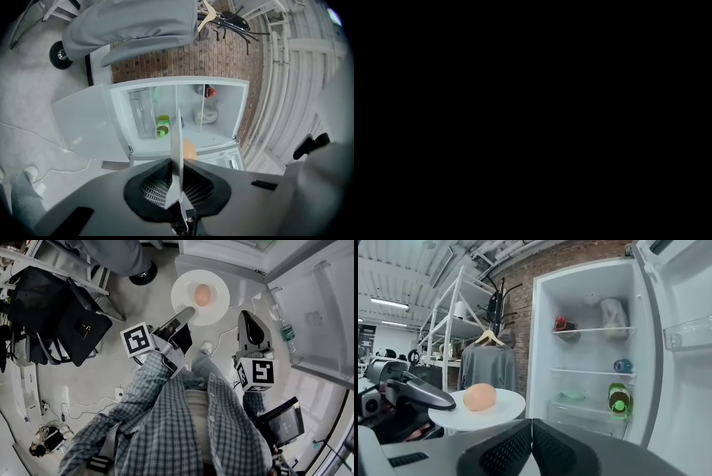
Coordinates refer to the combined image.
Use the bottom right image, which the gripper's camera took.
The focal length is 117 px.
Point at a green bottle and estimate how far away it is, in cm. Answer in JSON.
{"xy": [619, 399], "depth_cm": 41.2}
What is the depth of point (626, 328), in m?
0.432
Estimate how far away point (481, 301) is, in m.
1.422
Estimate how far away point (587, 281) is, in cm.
45.1
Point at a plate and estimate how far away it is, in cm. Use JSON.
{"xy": [502, 403], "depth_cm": 18.5}
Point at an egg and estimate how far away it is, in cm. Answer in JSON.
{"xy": [479, 396], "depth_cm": 15.9}
